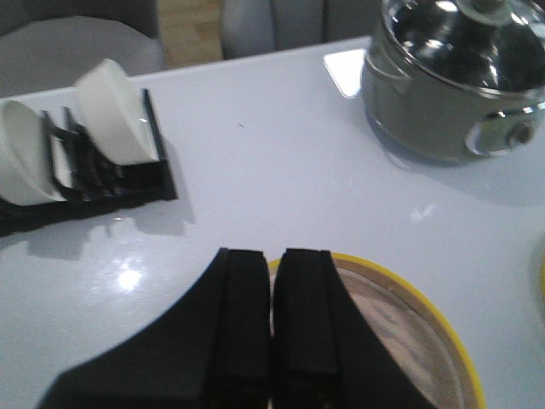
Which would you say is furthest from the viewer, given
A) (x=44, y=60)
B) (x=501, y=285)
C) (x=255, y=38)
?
(x=44, y=60)

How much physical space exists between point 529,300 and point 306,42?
23.76 inches

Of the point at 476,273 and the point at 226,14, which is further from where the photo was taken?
the point at 226,14

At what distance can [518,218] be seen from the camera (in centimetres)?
56.3

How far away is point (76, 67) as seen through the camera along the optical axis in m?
1.062

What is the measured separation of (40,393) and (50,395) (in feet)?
1.406

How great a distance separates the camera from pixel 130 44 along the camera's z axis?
1126mm

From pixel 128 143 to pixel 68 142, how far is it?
0.137 m

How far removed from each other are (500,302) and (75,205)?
50.9 cm

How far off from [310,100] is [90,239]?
37.4cm

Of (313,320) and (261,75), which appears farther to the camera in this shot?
(261,75)

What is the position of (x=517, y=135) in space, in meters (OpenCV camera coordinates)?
(0.305, -0.063, 0.527)

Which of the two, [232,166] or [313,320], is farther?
[232,166]

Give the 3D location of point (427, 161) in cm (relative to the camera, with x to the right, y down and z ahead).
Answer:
(22.2, -3.5, 60.6)

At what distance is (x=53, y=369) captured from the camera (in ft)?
1.366

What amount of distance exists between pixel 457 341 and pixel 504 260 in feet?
0.772

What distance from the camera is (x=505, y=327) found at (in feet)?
1.558

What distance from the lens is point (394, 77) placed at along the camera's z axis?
514 millimetres

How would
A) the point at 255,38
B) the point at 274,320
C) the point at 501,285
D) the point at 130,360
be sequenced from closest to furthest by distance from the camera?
the point at 130,360 < the point at 274,320 < the point at 501,285 < the point at 255,38

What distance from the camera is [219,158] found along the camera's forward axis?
0.578 meters

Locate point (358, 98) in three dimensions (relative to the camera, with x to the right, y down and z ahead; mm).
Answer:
(135, -139, 667)

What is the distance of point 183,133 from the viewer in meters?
0.597

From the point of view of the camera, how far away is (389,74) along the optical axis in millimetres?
518
